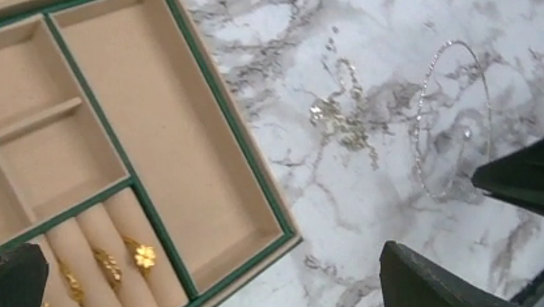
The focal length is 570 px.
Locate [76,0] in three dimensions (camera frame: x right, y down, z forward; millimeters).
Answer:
(-92, -71, 264)

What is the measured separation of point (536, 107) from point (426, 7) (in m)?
0.178

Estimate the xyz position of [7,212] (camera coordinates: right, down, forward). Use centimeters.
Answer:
(-11.3, 2.5, 23.4)

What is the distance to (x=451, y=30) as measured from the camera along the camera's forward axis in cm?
55.1

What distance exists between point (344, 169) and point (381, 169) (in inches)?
1.55

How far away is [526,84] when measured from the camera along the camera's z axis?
61.4cm

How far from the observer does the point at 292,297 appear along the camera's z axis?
14.59 inches

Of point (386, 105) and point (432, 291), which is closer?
point (432, 291)

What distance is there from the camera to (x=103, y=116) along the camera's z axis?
0.258 metres

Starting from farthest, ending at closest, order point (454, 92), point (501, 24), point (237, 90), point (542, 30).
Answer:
point (542, 30), point (501, 24), point (454, 92), point (237, 90)

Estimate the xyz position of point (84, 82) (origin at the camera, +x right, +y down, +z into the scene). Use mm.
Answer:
(-86, -32, 256)

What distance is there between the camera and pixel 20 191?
230 millimetres

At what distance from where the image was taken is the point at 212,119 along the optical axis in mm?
303

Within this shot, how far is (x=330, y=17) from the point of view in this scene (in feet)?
1.490

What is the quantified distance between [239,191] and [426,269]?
0.640 feet

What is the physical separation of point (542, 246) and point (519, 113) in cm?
13.5

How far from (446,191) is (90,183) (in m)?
0.332

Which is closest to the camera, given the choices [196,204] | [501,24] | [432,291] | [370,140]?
[432,291]

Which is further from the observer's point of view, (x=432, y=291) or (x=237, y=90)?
(x=237, y=90)

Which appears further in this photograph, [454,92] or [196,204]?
[454,92]

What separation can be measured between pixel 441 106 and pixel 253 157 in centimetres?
26.8

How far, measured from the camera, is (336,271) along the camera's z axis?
399 millimetres

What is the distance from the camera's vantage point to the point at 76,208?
0.242 m
